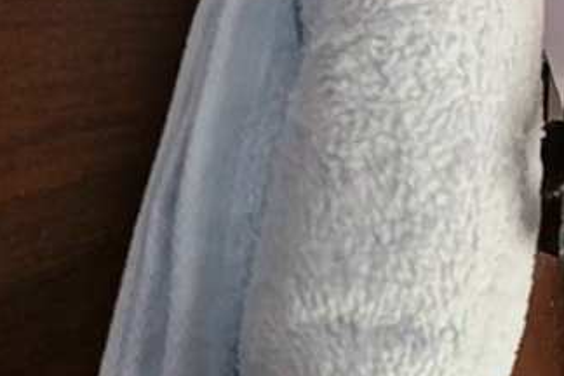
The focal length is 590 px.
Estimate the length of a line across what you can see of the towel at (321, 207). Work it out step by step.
Real size ≈ 7.3 cm
Edge pixels: (153, 168), (533, 258)
Size in the image = √((533 − 153)² + (258 − 168)²) = 391 px
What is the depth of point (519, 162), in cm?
10.2
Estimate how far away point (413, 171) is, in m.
0.088
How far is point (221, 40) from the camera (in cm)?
11.2
